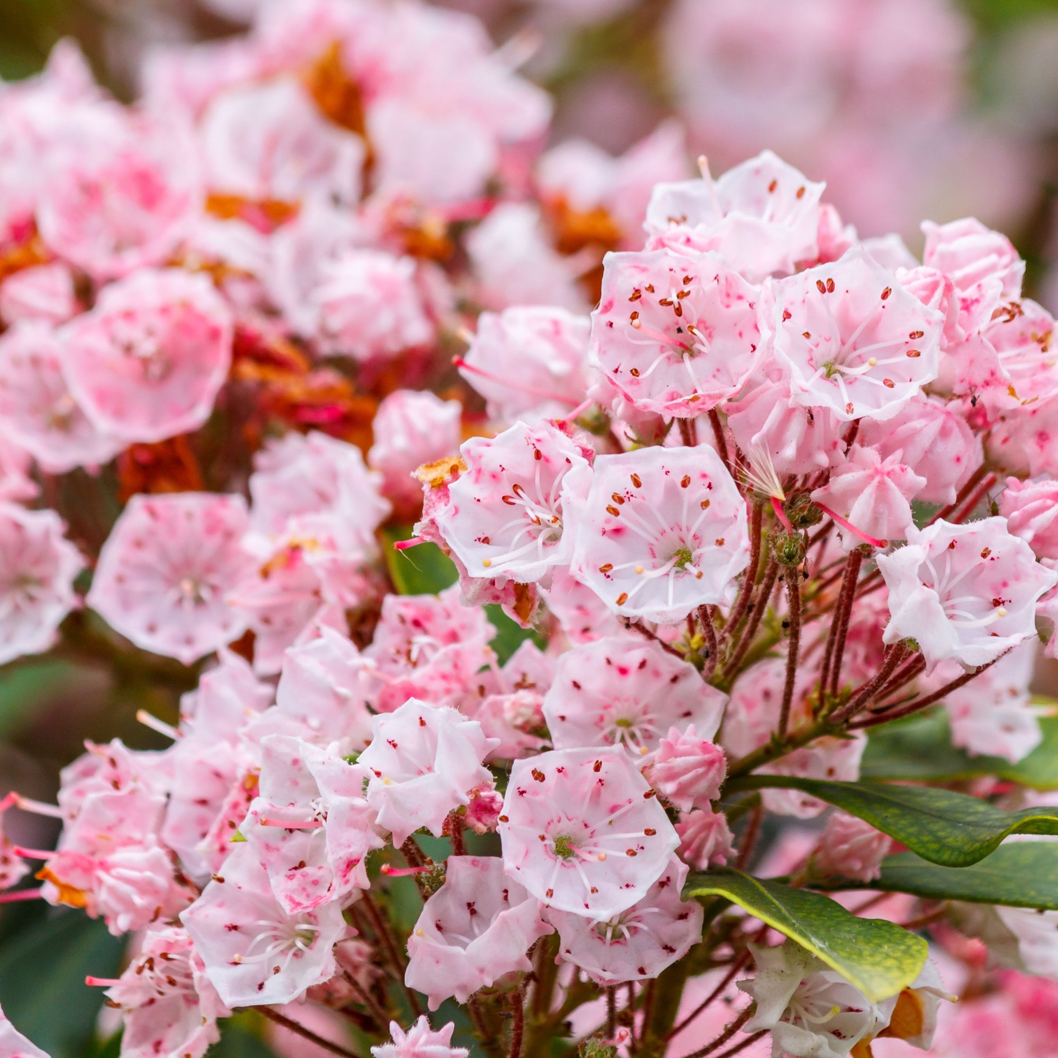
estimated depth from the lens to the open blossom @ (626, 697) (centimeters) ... 25.7
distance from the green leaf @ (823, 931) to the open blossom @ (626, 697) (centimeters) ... 3.9
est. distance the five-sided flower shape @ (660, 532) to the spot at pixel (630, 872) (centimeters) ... 4.2
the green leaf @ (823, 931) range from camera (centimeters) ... 24.0
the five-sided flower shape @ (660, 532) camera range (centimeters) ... 24.6
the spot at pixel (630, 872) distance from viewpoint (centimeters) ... 24.1
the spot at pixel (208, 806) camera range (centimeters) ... 27.1
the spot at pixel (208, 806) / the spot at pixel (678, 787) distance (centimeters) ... 6.8
